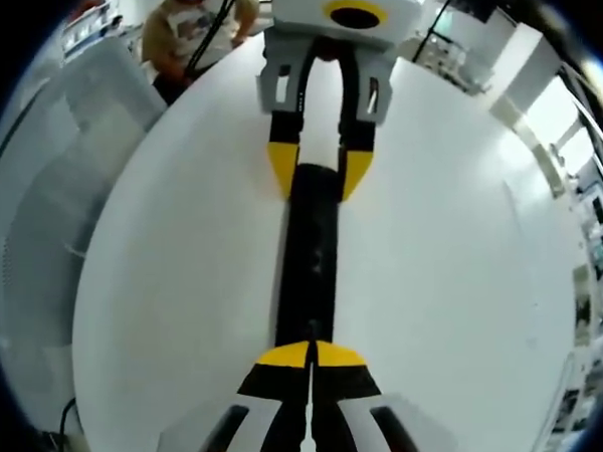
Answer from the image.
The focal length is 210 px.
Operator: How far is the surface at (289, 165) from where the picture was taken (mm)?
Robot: 149 mm
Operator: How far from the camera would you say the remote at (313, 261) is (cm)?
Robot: 14.0 cm
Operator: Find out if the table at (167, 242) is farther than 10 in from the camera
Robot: no
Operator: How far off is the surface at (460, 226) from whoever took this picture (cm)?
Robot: 19.6 cm
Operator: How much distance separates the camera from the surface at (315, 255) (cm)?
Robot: 14.2 cm
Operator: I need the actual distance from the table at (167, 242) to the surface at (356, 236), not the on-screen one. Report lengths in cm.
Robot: 15.6 cm
